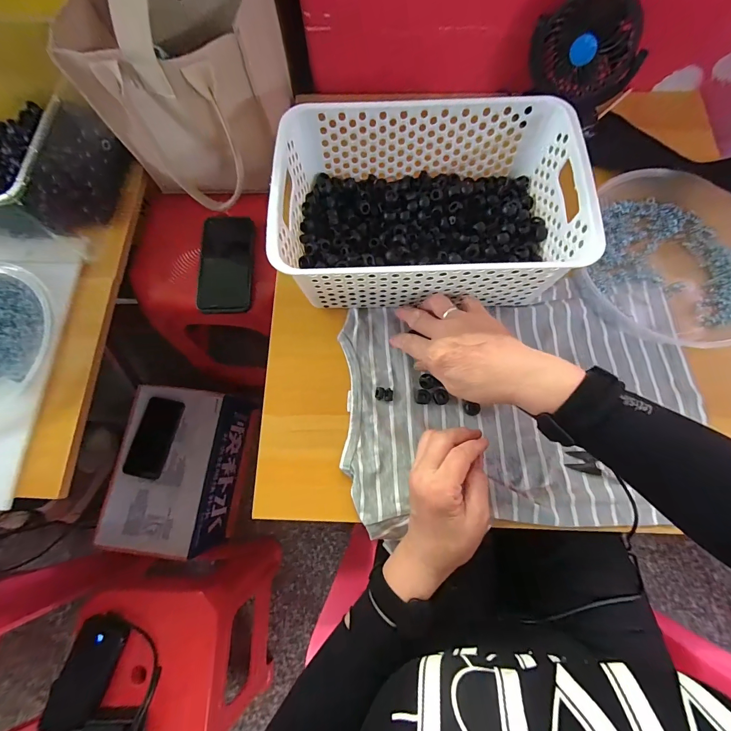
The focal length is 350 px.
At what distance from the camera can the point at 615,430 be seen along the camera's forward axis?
10.74 inches

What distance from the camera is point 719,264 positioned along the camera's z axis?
426mm

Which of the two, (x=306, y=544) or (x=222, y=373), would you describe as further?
(x=306, y=544)

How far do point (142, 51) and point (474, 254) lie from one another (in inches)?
16.18

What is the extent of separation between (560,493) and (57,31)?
0.774 m

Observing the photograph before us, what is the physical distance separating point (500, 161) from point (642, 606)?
1.754 ft

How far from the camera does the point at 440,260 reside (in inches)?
15.74

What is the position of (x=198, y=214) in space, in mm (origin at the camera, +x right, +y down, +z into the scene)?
(-305, -276, 633)

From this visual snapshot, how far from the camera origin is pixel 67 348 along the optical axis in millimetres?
468

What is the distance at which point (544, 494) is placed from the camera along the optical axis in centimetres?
36.8

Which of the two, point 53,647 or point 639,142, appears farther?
point 53,647

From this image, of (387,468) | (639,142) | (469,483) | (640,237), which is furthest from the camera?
(639,142)

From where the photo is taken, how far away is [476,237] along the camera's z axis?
1.330 ft

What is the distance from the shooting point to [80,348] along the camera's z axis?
47.0 cm

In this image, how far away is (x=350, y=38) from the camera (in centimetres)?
46.2

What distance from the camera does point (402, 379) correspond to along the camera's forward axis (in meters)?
0.405

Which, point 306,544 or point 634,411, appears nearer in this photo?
point 634,411

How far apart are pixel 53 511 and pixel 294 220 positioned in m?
0.946

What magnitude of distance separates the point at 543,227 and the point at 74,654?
3.086 ft

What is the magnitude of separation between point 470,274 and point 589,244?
11.0cm

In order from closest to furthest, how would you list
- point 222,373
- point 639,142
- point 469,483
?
point 469,483 < point 639,142 < point 222,373

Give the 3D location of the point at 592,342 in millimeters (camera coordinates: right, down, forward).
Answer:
(266, -27, 411)

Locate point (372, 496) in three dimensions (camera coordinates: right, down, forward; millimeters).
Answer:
(7, 137, 368)
